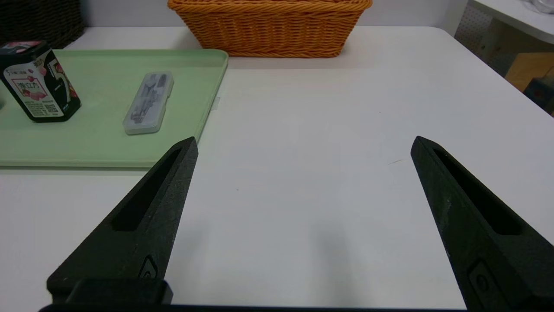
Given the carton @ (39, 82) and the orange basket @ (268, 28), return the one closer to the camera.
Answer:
carton
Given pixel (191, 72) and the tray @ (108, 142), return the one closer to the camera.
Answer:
tray @ (108, 142)
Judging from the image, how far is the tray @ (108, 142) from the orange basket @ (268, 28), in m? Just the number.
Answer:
0.266
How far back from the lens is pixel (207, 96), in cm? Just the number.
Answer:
35.7
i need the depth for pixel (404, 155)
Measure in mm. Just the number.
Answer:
275
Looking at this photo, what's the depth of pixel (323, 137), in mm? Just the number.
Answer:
297
